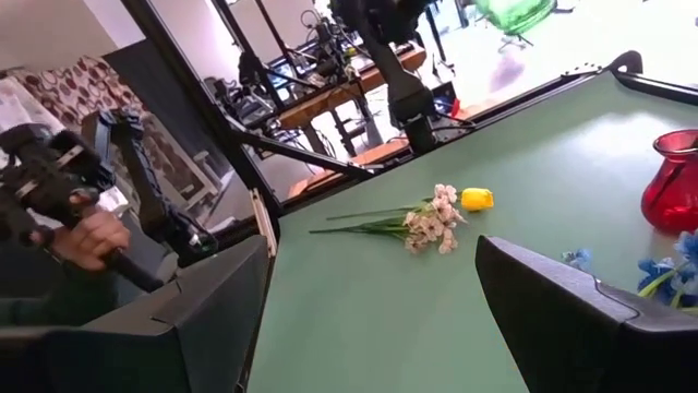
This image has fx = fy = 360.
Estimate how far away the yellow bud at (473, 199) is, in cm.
50.6
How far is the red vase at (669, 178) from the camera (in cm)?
37.1
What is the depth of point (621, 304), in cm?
6.5
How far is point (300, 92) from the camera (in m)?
2.07
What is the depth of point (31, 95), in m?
2.66
